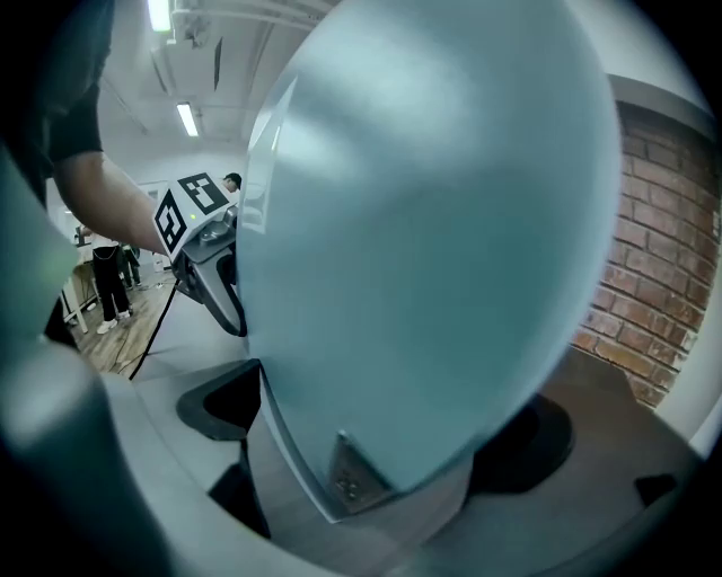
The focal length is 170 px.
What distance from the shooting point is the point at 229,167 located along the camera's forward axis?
8.912 ft

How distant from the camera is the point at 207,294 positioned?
0.128 m

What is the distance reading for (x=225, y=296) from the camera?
0.135m

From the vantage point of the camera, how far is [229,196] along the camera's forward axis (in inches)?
6.25

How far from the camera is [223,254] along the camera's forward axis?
151 mm

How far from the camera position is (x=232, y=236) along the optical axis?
0.538ft

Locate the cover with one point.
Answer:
[429, 258]

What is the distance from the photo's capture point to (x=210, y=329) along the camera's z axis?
201 mm
